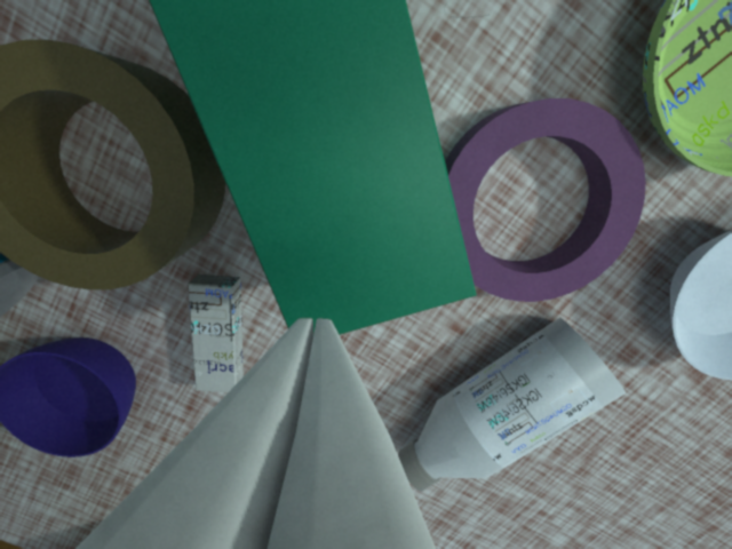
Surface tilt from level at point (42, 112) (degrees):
90
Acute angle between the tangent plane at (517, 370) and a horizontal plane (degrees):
73
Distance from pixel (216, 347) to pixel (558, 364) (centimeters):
20.7
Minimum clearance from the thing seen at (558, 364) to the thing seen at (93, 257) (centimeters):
18.3
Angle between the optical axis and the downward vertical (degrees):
20
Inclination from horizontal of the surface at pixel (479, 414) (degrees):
52
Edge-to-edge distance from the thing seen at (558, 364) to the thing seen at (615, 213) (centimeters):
1.7
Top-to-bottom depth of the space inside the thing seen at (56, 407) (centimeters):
2.6
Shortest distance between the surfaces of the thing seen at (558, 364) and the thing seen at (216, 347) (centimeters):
11.8
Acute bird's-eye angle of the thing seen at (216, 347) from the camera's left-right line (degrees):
85
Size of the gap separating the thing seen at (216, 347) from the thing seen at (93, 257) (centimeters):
1.6
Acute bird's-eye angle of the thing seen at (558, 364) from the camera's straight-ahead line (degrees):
51
